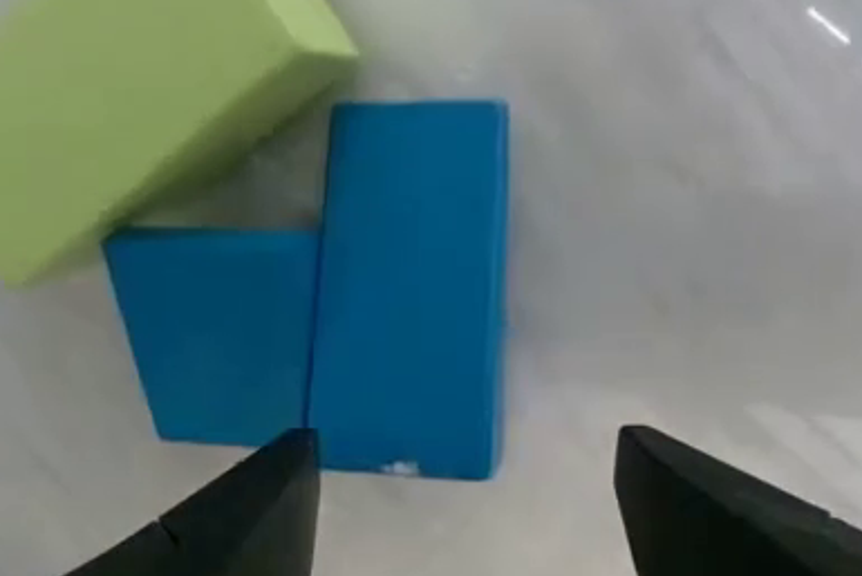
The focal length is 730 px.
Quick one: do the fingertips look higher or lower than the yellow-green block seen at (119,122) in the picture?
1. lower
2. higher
1
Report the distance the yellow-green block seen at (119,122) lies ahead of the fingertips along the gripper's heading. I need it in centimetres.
0.8 centimeters
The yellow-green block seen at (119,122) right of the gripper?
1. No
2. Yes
1
